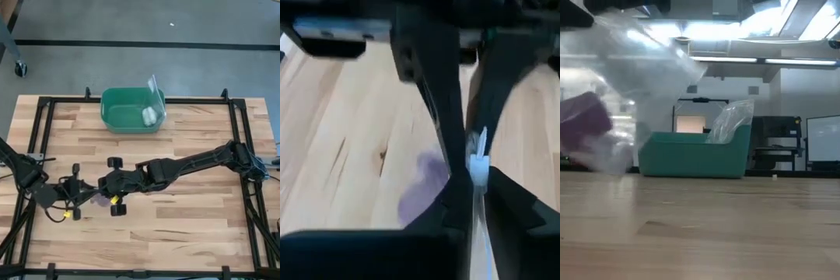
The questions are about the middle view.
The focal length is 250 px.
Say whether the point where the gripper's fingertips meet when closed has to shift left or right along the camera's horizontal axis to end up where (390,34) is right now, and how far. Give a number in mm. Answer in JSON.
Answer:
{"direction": "left", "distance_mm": 39}

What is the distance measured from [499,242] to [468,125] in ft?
0.21

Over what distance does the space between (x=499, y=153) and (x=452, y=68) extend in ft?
0.77

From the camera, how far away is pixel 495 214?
8.0 cm

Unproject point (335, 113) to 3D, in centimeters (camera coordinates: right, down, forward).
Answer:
(-10.5, -3.3, 34.0)

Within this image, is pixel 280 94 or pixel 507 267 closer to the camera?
pixel 507 267

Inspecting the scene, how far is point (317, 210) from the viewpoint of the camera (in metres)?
0.29

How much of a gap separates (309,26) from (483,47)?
8.7cm

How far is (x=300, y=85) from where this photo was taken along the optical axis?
1.168 ft

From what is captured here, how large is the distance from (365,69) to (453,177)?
1.035 ft

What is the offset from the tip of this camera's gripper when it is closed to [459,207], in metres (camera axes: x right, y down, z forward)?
(-0.014, 0.000, -0.038)

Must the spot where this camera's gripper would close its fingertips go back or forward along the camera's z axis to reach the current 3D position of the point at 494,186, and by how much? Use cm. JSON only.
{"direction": "back", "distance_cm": 2.4}

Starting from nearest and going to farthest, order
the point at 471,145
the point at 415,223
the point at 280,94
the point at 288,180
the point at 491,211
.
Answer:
the point at 415,223
the point at 491,211
the point at 471,145
the point at 288,180
the point at 280,94

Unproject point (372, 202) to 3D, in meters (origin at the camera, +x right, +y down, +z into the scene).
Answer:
(-0.051, 0.070, 0.293)

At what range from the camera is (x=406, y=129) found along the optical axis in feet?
1.10

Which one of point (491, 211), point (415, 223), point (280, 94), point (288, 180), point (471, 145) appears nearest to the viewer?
point (415, 223)

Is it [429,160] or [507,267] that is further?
[429,160]

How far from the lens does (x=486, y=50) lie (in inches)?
4.56

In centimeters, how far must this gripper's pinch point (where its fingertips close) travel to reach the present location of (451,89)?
4.4

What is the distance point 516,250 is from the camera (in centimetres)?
6.3

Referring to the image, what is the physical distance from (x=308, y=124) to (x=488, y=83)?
27.3cm

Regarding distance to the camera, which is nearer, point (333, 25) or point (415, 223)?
point (415, 223)

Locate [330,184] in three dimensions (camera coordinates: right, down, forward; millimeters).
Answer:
(-99, 49, 300)

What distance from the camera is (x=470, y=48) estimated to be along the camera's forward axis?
141 mm

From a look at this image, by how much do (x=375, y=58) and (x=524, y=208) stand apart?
357 mm

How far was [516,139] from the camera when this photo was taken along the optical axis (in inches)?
13.24

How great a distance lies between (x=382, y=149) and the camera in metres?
0.32
